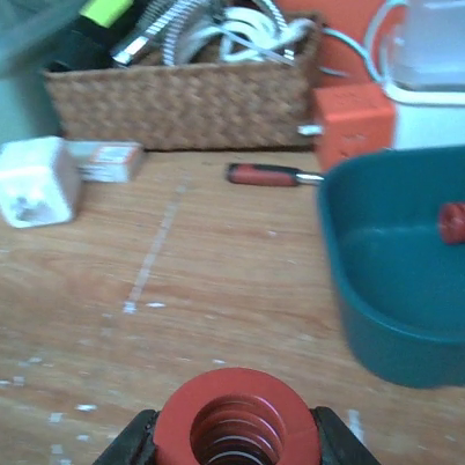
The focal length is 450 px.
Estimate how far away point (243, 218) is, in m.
0.381
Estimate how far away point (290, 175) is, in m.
0.396
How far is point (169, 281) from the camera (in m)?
0.335
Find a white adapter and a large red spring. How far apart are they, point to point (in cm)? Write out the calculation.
White adapter: at (31, 178), depth ≈ 36.3 cm
Large red spring: at (236, 442), depth ≈ 9.5 cm
Gap across the image ≈ 20.0 cm
Depth gap = 36.3 - 9.5 = 26.8 cm
Total distance = √(gap across the image² + depth gap²) = √(20.0² + 26.8²) = 33.4 cm
